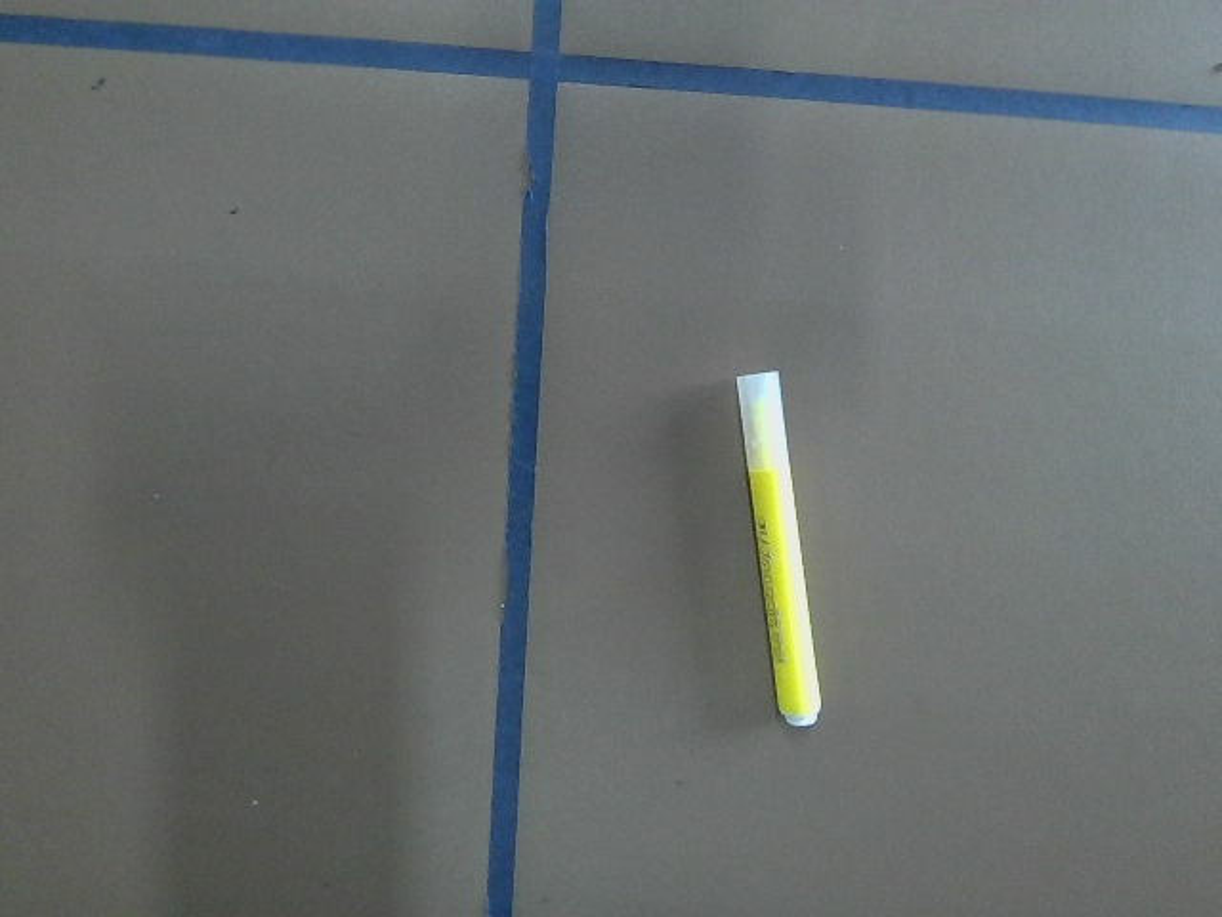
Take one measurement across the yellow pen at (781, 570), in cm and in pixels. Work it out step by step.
Actual size ≈ 13.3 cm
Edges: (756, 375), (801, 724)
Size in the image = √((801 − 756)² + (724 − 375)²) = 352 px
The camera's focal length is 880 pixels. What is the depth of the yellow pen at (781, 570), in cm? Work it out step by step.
Distance from the camera = focal length × actual size ÷ size in the image = 880 × 13.3 ÷ 352 = 33.2 cm
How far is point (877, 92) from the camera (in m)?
0.334
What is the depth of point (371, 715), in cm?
33.2
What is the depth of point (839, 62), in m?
0.333
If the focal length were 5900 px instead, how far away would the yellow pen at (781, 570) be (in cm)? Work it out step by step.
Distance from the camera = focal length × actual size ÷ size in the image = 5900 × 13.3 ÷ 352 = 222.9 cm
